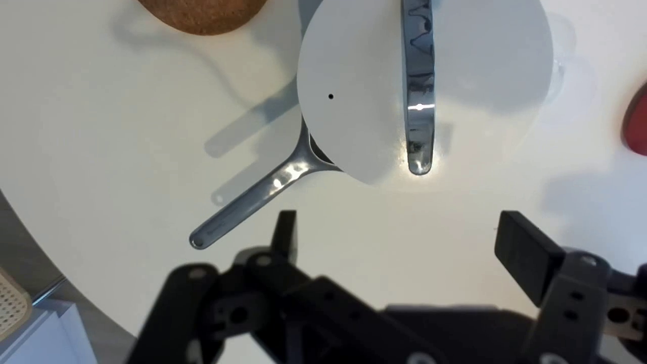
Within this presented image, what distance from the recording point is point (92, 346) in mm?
2063

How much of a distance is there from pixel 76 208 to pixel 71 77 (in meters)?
0.213

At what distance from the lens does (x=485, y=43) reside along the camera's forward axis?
276mm

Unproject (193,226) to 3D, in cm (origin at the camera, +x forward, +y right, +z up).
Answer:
(56.5, -20.3, -6.6)

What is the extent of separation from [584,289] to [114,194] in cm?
59.8

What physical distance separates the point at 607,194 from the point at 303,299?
1.665 feet

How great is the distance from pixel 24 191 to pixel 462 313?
2.281ft

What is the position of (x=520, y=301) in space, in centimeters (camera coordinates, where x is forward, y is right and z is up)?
(55.4, 29.0, -17.6)

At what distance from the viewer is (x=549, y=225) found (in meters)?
0.487

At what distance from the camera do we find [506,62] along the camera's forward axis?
28.0cm

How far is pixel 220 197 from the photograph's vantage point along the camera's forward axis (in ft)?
1.744

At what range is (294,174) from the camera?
36.1cm

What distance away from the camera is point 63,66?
46.5 centimetres

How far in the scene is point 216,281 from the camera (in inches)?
4.18

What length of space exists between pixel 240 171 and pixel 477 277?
14.71 inches

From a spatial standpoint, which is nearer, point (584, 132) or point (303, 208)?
point (584, 132)

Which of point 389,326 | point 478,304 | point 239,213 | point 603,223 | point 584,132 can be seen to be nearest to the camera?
point 389,326

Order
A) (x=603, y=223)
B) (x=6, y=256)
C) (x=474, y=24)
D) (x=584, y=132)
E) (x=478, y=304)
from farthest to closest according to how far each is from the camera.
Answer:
1. (x=6, y=256)
2. (x=478, y=304)
3. (x=603, y=223)
4. (x=584, y=132)
5. (x=474, y=24)

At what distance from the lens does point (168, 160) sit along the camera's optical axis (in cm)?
51.2

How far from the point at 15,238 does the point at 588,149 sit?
2.175 meters

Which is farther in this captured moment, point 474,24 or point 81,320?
point 81,320

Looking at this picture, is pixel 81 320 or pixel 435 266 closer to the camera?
pixel 435 266

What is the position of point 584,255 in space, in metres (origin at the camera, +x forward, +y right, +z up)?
(0.118, 0.082, -0.023)
